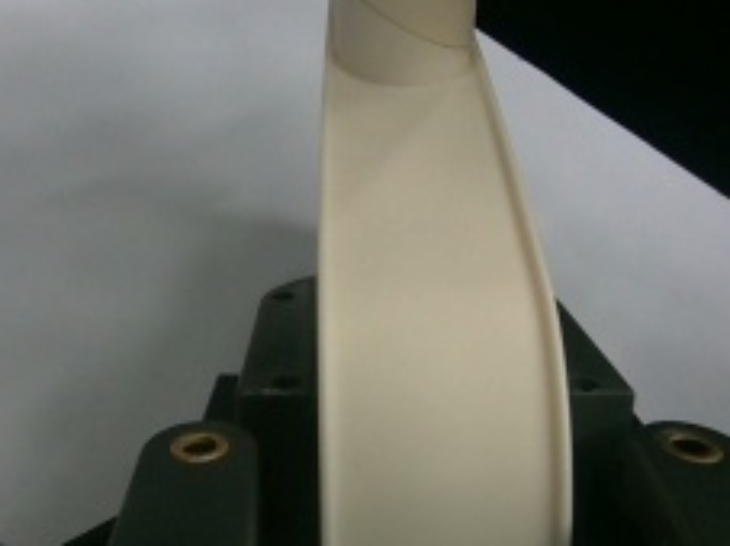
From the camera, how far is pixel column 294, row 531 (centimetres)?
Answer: 7.8 cm
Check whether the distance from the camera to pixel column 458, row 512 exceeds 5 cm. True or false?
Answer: true
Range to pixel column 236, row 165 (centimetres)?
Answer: 23.0 cm
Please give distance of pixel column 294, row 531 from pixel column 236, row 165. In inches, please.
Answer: 6.7 in
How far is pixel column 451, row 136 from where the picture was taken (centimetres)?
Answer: 9.6 cm
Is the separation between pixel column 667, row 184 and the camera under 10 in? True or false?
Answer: false
